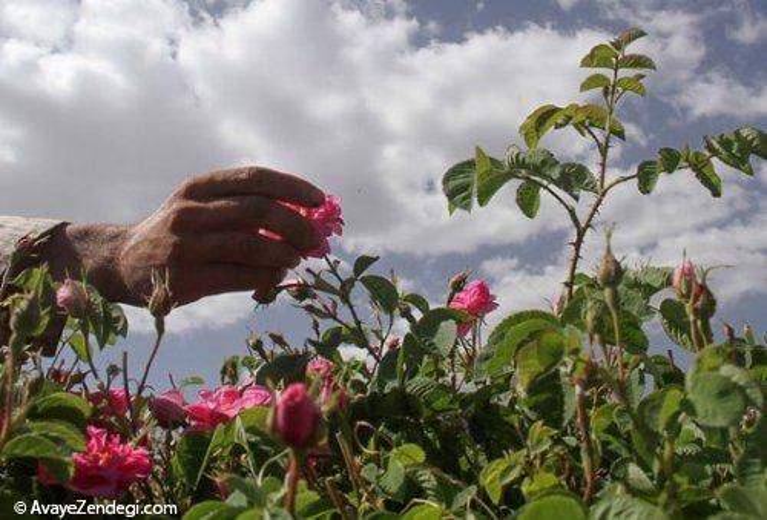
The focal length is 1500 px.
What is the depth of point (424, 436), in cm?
94.8
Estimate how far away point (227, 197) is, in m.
1.22
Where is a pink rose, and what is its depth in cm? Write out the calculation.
Position in the image: (224, 405)
Edges: (187, 416), (267, 391)
Apparent size = sqrt((267 - 187)^2 + (416 - 391)^2) = 84 px
Real size: about 5.4 cm
Depth = focal length * real size / apparent size = 1500 * 5.4 / 84 = 96.4 cm
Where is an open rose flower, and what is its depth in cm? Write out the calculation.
Position in the image: (103, 467)
Edges: (37, 477), (151, 459)
Apparent size = sqrt((151 - 37)^2 + (477 - 459)^2) = 115 px
Real size: about 6.6 cm
Depth = focal length * real size / apparent size = 1500 * 6.6 / 115 = 86.1 cm
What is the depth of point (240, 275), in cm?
120.5
